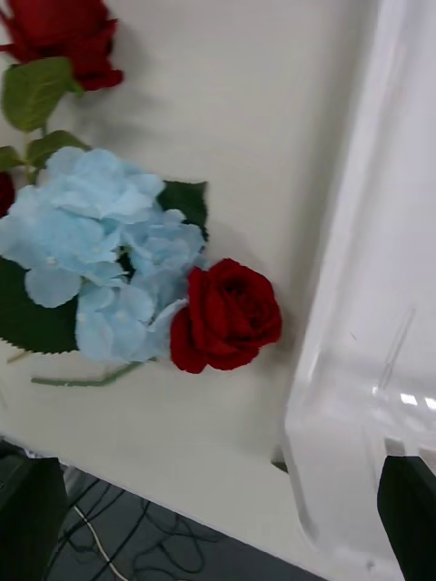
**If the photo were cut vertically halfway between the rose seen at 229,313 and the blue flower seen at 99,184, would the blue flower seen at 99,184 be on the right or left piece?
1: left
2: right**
1

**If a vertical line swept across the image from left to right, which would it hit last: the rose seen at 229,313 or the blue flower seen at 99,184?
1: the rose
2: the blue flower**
1

